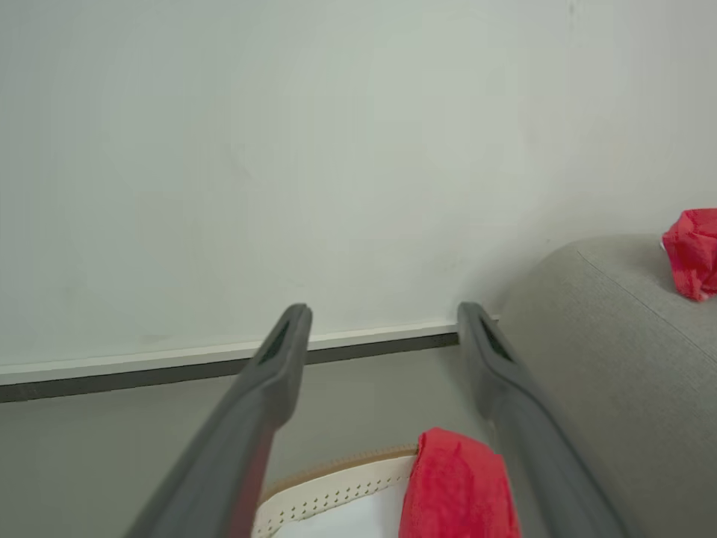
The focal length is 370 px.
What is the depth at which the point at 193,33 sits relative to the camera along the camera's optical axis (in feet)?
1.21

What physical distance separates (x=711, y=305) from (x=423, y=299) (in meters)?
0.41

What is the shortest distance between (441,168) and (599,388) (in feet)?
1.19

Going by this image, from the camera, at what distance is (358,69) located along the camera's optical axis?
43.2cm

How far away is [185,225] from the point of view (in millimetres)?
474

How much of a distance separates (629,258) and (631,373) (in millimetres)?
165

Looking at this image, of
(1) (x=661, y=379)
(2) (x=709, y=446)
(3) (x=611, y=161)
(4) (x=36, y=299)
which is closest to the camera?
(2) (x=709, y=446)

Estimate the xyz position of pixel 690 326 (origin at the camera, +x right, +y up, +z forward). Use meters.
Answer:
(0.374, -0.065, 0.380)

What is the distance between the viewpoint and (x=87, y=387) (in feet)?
1.85

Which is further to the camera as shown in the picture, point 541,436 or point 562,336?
point 562,336

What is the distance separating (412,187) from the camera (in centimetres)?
54.2

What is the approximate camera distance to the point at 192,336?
577 mm

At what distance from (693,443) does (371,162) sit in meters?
0.49

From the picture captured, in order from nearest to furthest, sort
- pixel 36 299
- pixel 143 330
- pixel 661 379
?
pixel 661 379 < pixel 36 299 < pixel 143 330

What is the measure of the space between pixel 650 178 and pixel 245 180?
0.75m

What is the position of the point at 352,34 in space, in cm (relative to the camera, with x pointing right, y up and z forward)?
(-0.6, 25.9, 41.0)

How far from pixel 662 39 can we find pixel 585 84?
0.14m

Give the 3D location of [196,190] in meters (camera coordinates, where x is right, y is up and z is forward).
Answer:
(-0.196, 0.095, 0.454)

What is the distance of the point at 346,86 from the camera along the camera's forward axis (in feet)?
1.44

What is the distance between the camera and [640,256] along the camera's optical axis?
1.563 ft

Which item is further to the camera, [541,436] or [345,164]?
[345,164]

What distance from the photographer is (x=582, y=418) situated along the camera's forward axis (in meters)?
0.45

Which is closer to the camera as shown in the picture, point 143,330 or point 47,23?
point 47,23
